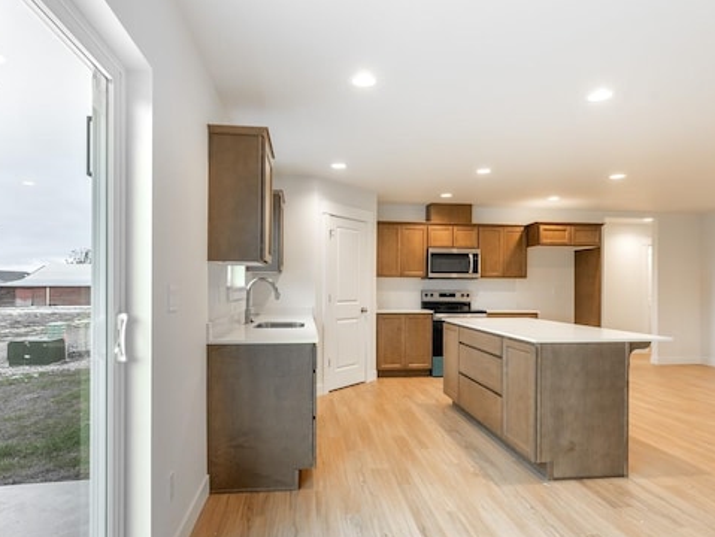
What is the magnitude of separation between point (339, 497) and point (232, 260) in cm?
149

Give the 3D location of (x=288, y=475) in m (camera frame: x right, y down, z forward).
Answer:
(-0.40, 1.21, 2.50)

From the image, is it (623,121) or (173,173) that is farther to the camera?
(623,121)

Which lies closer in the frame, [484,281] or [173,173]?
[173,173]

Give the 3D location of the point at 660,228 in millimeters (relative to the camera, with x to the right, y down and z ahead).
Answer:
(4791, -608, 6945)

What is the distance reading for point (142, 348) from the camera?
1577 mm

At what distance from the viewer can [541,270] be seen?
6828 mm

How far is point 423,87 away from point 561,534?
2591 millimetres

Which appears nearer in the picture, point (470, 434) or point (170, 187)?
point (170, 187)

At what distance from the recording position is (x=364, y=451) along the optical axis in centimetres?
314

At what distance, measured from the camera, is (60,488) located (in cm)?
128

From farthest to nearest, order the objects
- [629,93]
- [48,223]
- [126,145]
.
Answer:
1. [629,93]
2. [126,145]
3. [48,223]

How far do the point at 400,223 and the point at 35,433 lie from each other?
5.41 m

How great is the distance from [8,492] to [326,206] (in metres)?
4.25

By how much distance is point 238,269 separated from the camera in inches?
154

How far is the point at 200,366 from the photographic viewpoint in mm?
2347

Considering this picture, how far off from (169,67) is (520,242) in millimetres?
5655

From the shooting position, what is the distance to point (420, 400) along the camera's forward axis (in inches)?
182

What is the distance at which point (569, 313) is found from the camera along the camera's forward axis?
6.85 metres

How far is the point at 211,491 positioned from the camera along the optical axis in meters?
2.46

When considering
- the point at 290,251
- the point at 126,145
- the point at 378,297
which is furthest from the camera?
the point at 378,297

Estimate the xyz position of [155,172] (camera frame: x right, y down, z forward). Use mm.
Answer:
(-753, -355, 1674)

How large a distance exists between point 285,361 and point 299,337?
0.18m
